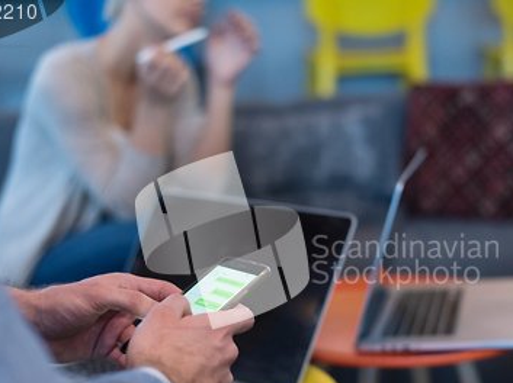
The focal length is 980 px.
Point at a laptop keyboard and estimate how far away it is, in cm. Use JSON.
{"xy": [425, 314], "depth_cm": 166.9}
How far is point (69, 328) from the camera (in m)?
1.205
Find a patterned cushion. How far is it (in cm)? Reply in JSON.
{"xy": [475, 148], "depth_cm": 236.5}
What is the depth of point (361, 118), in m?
2.446
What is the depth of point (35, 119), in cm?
191.0
